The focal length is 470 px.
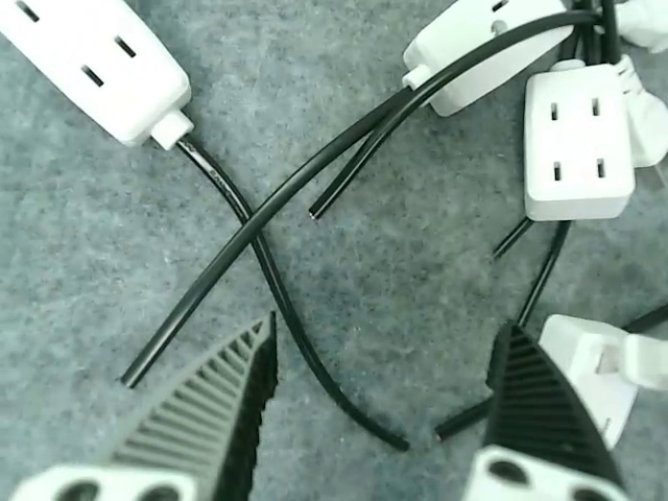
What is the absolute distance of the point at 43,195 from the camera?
12.2cm

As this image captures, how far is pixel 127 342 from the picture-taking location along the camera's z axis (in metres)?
0.125

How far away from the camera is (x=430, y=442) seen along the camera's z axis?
0.140m

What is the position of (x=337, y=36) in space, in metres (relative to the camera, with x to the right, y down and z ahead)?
(0.004, -0.058, 0.132)

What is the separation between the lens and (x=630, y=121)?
13.7 centimetres

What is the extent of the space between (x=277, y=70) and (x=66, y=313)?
0.278ft

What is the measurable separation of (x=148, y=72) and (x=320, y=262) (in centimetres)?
6.4

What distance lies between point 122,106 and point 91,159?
2.0cm

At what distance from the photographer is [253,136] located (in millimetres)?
129

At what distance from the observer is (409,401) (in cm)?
13.8

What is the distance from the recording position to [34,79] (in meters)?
0.121

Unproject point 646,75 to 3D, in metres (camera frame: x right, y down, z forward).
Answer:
(0.099, -0.053, 0.146)

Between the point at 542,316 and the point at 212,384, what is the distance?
0.102 meters

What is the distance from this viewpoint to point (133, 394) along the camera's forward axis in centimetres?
12.5

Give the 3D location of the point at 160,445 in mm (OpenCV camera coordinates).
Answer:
(-27, 33, 79)

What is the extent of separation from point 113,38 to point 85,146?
0.029 metres

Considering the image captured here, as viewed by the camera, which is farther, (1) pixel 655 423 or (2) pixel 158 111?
(1) pixel 655 423

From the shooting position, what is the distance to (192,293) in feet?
0.404

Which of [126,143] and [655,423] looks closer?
[126,143]
